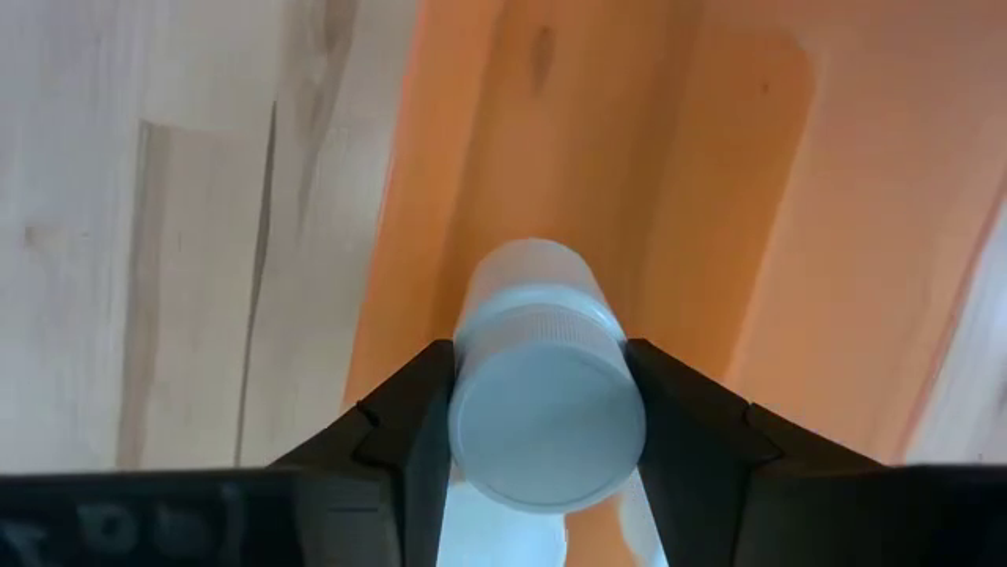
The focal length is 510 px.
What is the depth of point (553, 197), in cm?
17.4
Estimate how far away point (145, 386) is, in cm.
18.8
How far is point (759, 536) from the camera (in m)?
0.061
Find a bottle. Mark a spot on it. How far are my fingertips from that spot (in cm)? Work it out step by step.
Where the fingertips would meet: pixel (548, 369), depth ≈ 10.9 cm
Bottle: pixel (546, 396), depth ≈ 9.1 cm
Forward = object depth - fingertip depth = 9.1 - 10.9 = -1.8 cm
Right of the fingertips ≈ -0.2 cm
Down from the fingertips ≈ 0.2 cm
Straight-line distance = √(forward² + right² + down²) = √((-1.8)² + (-0.2)² + 0.2²) = 1.8 cm
